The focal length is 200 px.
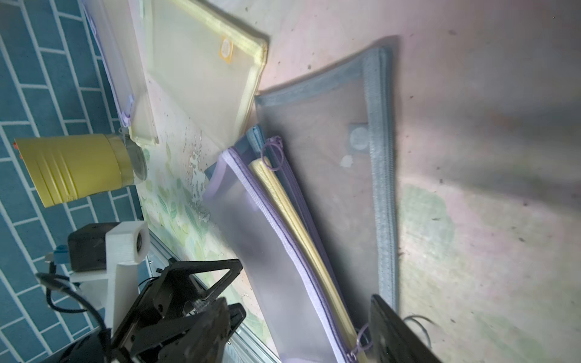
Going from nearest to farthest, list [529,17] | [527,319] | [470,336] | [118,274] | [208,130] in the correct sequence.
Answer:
[529,17] < [527,319] < [470,336] < [118,274] < [208,130]

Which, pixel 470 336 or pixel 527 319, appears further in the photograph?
pixel 470 336

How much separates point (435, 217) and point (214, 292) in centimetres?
22.9

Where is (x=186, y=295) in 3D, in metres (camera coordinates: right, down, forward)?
(-0.119, 0.113, 0.229)

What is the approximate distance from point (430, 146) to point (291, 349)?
0.866 ft

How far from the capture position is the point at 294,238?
0.161 m

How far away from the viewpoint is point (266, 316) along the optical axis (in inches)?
11.16

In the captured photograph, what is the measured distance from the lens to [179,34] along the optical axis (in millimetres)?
247

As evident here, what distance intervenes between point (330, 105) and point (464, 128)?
0.084 metres

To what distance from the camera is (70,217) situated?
49.2 cm

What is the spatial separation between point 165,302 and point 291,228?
15.0 cm

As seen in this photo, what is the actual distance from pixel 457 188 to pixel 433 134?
3.3 centimetres

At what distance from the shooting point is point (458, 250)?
0.130 meters

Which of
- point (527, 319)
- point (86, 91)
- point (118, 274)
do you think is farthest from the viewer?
point (86, 91)

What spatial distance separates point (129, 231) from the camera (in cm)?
17.3

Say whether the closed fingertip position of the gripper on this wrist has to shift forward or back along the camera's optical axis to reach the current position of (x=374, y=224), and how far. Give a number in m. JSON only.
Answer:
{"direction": "forward", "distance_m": 0.064}

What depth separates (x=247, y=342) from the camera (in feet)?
1.186

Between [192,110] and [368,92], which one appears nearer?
[368,92]

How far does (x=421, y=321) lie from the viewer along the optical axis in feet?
0.517

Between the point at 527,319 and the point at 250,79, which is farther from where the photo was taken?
the point at 250,79

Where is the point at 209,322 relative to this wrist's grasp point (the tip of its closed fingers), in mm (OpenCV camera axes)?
(-32, -3, -19)

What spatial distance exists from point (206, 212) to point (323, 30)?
0.921 ft

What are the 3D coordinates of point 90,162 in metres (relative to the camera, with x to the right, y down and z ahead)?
(-0.374, -0.044, 0.376)

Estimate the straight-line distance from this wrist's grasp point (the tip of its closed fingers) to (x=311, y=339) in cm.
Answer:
16.0

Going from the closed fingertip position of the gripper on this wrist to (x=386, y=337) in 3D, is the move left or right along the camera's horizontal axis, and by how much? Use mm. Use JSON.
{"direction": "right", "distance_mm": 34}

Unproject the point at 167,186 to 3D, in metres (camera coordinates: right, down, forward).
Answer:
(-0.247, -0.002, 0.402)

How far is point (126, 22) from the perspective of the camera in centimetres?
31.5
